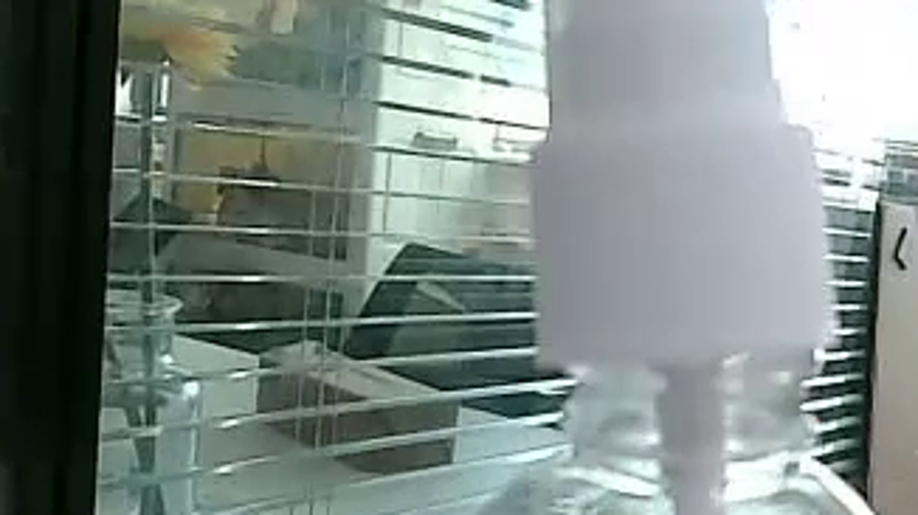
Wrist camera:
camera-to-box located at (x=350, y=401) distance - 741 mm
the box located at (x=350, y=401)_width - 58 mm
